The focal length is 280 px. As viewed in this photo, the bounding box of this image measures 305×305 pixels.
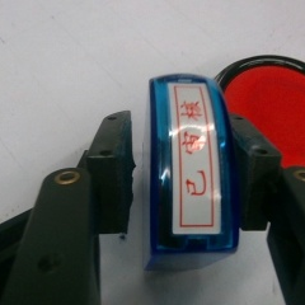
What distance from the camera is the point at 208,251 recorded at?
70 millimetres

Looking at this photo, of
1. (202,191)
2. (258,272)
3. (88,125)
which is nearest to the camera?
(202,191)

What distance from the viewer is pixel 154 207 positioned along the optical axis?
73 mm

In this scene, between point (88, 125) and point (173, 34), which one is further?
point (173, 34)

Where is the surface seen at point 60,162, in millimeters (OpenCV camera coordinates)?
(-40, 4, 120)

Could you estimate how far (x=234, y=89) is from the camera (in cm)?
12.5

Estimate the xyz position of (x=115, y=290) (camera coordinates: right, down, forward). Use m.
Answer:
(-0.014, 0.051, 0.101)

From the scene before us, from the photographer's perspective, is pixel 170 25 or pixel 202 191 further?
pixel 170 25

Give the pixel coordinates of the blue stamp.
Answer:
(192, 169)

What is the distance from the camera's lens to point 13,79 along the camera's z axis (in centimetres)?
13.7

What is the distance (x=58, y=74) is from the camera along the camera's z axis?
0.139 meters

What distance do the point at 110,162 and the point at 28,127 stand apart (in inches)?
2.80

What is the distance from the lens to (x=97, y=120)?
0.425 ft

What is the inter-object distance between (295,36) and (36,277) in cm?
17.7

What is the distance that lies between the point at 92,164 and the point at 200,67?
0.313 feet

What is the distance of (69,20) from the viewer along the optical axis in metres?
0.155

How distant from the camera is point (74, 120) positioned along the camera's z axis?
0.423 ft

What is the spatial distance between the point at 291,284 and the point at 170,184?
0.119 feet
